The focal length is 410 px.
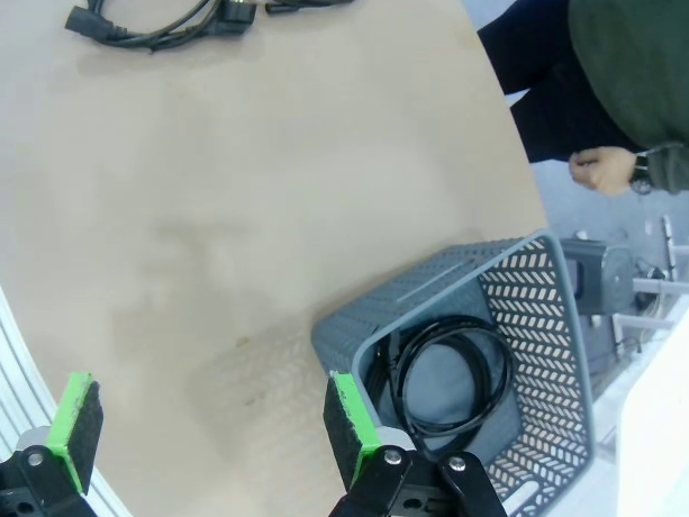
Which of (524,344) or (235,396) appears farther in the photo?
(524,344)

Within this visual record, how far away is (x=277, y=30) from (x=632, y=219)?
7.469ft

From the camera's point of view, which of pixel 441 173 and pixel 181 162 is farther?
pixel 441 173

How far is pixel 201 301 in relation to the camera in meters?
0.34

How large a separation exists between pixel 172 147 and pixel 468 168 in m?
0.31

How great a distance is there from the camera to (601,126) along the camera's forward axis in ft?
1.92

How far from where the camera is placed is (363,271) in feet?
1.27

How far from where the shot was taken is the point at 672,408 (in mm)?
678

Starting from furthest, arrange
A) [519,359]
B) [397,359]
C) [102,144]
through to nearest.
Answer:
[519,359] > [397,359] > [102,144]

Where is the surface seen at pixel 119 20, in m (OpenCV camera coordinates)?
(-0.214, -0.231, 0.302)

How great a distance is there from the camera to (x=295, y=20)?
1.192 ft

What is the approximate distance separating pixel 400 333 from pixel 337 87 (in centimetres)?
25.7

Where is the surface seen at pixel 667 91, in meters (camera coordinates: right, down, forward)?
(0.462, -0.243, 0.415)

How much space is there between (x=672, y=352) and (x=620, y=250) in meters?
0.77

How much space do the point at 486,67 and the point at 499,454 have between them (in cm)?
49.7

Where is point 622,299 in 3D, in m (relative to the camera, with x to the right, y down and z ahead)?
(1.075, 0.151, 1.316)

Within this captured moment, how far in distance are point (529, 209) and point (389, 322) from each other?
29.1 cm

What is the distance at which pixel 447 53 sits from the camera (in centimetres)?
42.6

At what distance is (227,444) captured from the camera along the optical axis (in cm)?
34.1

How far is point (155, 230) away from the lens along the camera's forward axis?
0.32 m

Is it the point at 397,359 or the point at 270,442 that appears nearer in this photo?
the point at 270,442

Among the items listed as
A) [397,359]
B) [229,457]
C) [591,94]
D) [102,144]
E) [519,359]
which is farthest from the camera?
[591,94]

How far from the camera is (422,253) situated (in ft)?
1.35
